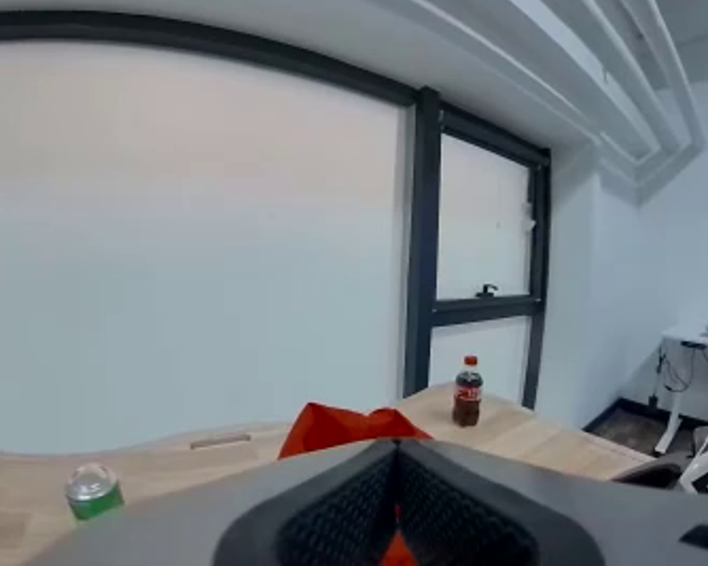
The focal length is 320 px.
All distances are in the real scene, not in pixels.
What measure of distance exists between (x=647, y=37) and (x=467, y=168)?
94.1 cm

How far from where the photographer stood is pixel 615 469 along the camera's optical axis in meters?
0.426

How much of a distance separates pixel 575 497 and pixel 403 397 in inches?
49.77

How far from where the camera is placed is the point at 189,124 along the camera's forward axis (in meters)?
0.847

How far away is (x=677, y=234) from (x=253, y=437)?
2787 millimetres

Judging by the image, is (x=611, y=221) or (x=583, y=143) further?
(x=611, y=221)

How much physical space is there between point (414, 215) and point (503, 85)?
607 millimetres

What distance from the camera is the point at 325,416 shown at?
26.5 cm

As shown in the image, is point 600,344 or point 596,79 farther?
point 600,344

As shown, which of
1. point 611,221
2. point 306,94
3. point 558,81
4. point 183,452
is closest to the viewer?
point 183,452

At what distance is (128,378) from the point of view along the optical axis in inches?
32.26

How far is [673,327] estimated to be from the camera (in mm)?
1643

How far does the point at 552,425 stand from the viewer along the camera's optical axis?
62.6cm

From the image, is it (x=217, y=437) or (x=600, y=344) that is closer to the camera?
(x=217, y=437)

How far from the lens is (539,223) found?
1584 millimetres

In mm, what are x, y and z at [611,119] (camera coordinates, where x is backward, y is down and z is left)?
(-1338, -930, -1412)

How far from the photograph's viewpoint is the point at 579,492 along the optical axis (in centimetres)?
6.0

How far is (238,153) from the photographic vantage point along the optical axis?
0.923 meters

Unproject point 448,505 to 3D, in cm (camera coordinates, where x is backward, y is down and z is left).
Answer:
(-7.4, 6.1, -2.4)

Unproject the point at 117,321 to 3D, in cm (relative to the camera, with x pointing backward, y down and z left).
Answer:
(-80.2, 10.4, 66.3)

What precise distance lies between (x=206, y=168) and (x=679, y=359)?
9.335 feet

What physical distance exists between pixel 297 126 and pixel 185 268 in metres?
0.571

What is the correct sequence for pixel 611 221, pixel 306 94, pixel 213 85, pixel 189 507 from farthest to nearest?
1. pixel 611 221
2. pixel 306 94
3. pixel 213 85
4. pixel 189 507
